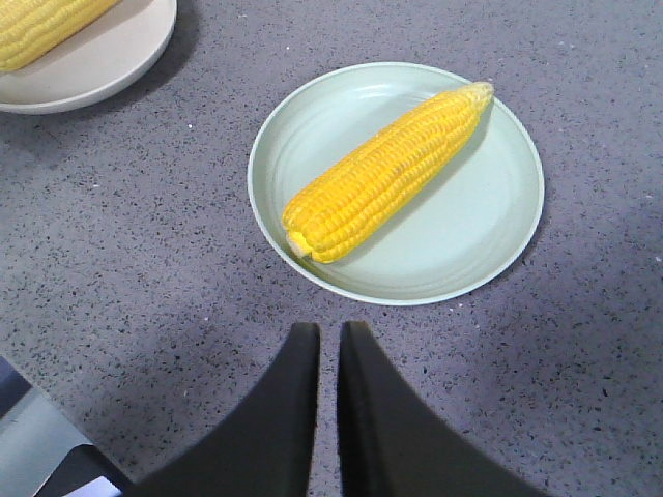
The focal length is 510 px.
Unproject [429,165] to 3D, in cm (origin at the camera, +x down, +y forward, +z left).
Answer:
(-4.0, 30.9, -5.8)

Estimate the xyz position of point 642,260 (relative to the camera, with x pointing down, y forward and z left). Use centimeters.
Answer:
(1.8, 31.5, -18.9)

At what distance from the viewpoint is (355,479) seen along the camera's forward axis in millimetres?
85

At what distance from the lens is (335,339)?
0.295 m

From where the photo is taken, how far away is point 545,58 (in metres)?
0.400

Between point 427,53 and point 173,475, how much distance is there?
1.297 ft

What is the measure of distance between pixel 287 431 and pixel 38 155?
1.188 ft

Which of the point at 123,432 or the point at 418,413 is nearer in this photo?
the point at 418,413

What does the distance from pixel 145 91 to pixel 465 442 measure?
1.255ft

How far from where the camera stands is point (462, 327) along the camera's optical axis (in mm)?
297

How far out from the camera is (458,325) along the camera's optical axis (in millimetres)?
297

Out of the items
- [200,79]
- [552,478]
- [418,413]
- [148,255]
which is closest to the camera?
[418,413]

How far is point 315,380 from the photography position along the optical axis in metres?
0.099

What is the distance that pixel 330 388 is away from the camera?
0.285 m

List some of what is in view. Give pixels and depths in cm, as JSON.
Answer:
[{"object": "pale green round plate", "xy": [467, 238], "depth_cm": 32.0}]

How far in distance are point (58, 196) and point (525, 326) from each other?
31.0 centimetres

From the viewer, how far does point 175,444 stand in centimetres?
26.9

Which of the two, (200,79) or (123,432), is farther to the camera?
(200,79)
